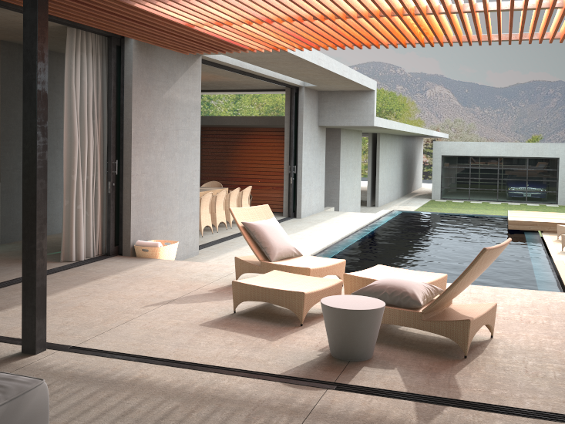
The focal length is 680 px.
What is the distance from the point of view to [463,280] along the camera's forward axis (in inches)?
204

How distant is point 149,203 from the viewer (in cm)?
956

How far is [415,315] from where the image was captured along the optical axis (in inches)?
209

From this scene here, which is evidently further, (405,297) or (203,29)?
(203,29)

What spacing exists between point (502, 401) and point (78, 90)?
20.6 feet

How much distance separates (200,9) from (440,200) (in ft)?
91.1

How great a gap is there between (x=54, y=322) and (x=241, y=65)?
309 inches

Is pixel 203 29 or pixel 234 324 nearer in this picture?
pixel 234 324

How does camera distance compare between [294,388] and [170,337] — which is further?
[170,337]

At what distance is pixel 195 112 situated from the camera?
10816mm

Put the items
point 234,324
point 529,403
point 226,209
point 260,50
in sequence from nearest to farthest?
1. point 529,403
2. point 234,324
3. point 260,50
4. point 226,209

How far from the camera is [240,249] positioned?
1191 centimetres

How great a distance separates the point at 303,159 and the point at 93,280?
9.97 meters

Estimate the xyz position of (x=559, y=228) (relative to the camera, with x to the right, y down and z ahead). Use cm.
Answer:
(563, 32, 1413)

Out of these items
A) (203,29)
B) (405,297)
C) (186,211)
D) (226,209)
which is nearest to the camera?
(405,297)

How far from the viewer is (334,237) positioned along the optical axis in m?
13.8

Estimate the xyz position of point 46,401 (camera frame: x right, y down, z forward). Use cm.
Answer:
(-111, 89, 323)

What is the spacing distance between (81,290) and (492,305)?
4.03 m

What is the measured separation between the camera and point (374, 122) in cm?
1776

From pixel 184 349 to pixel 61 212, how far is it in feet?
22.1

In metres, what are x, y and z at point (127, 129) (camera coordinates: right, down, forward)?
(-2.07, -1.10, 8.99)

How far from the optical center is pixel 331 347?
5.06m

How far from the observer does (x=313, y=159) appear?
1782 cm
